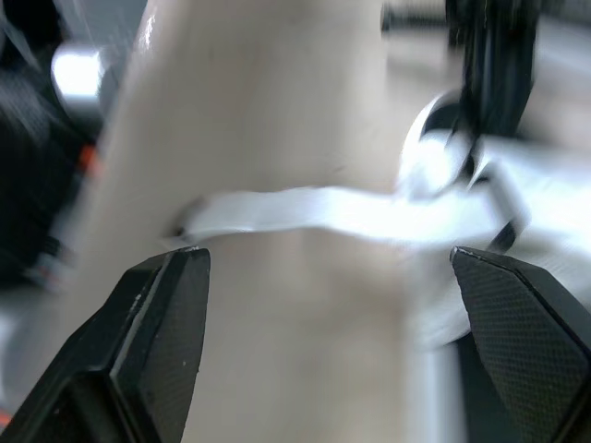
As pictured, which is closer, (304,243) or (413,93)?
(304,243)

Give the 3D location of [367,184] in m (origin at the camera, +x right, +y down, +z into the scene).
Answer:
(0.039, -0.021, 0.195)

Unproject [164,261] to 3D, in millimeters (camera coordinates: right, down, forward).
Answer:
(-28, 8, 77)

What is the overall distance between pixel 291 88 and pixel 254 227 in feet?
0.300

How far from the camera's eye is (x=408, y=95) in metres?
0.227

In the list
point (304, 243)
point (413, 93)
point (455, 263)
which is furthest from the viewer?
point (413, 93)

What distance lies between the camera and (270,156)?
0.189 meters

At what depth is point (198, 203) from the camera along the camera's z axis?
0.171 meters

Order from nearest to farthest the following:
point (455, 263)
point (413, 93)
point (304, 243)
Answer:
point (455, 263) → point (304, 243) → point (413, 93)

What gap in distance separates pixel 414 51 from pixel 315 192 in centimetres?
13.7

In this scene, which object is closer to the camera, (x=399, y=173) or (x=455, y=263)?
(x=455, y=263)

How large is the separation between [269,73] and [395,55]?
8.9cm

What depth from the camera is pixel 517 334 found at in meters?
0.073

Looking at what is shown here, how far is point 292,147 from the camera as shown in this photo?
19.5 cm

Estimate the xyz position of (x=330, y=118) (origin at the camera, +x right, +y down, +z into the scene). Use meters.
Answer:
(0.020, -0.060, 0.208)

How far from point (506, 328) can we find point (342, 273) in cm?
9.8

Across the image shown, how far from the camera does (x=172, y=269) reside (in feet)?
0.247

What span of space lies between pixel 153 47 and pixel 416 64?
0.540 feet

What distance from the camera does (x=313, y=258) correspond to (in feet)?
0.562

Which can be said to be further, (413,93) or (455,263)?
(413,93)

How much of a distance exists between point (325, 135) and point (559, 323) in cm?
15.7

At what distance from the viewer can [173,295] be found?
0.069 m

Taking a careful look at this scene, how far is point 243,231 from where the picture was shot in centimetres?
16.9
